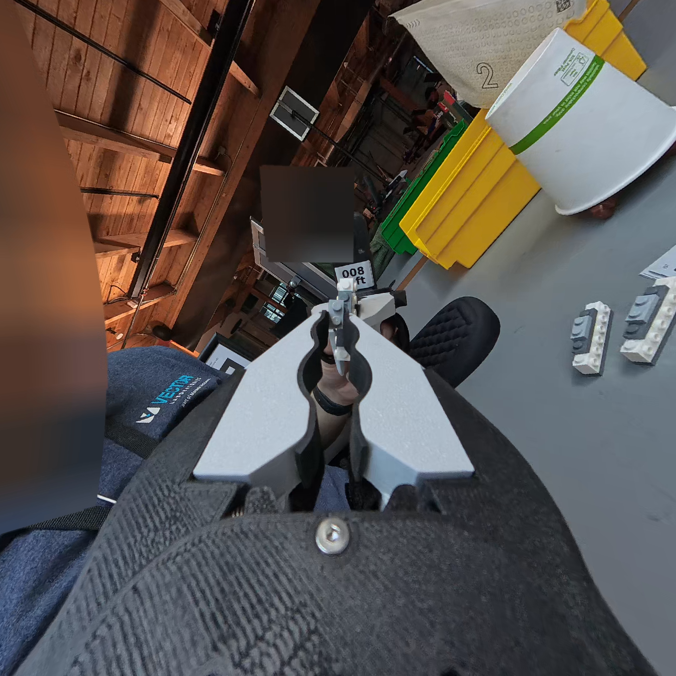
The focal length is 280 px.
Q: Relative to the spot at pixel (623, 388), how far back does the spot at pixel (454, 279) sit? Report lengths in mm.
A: 285 millimeters
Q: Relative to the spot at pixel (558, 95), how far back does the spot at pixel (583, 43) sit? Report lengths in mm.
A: 97 millimeters
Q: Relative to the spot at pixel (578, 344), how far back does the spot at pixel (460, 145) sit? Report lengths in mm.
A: 340 millimeters
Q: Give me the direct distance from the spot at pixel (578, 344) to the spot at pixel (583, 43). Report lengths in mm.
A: 359 millimeters
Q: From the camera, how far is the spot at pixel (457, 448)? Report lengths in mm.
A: 69 millimeters
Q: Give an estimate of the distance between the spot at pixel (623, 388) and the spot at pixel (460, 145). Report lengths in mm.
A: 521 millimeters
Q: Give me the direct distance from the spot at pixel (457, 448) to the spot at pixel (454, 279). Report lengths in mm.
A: 416 millimeters
